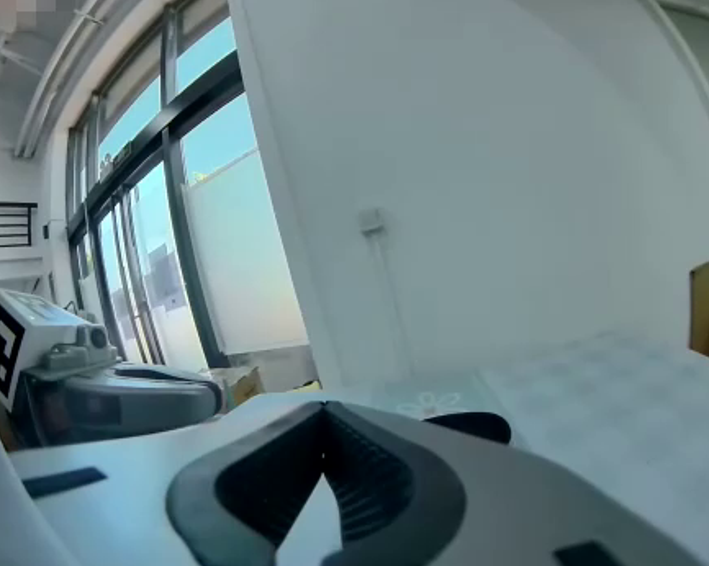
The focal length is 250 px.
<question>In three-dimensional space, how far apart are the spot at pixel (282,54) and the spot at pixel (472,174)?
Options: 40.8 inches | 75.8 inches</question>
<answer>40.8 inches</answer>
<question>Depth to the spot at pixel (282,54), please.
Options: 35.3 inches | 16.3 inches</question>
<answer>35.3 inches</answer>
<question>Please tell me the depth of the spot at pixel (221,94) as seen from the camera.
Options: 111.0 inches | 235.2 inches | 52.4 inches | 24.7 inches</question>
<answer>52.4 inches</answer>
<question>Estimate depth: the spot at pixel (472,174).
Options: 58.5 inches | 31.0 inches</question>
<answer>31.0 inches</answer>
